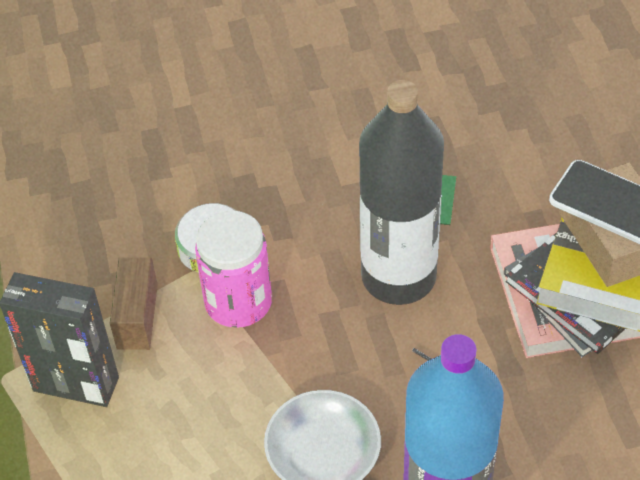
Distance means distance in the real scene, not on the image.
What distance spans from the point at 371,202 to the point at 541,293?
0.705 feet

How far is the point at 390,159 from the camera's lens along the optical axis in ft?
4.657

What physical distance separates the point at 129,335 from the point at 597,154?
62.0 cm

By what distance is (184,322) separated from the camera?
160.6 cm

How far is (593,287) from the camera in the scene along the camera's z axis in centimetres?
151.1

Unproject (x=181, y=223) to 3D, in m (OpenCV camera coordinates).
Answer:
(-0.163, -0.019, 1.648)

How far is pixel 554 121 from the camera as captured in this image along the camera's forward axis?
1.771m

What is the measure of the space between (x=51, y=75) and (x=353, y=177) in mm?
436

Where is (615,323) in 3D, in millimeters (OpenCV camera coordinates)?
(320, 91, 1520)

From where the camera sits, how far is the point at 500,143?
5.747ft

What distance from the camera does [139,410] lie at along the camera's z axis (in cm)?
153.8

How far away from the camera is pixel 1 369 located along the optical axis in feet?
8.753

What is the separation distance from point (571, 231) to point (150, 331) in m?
0.485

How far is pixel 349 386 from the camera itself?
1.548 m

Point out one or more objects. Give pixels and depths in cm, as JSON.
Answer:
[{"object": "bottle", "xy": [400, 198], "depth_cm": 145.4}, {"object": "box", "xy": [60, 338], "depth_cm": 144.3}]

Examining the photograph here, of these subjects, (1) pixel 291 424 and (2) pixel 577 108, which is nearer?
(1) pixel 291 424

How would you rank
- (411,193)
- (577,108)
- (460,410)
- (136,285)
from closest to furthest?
(460,410), (411,193), (136,285), (577,108)

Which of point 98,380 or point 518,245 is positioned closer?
point 98,380
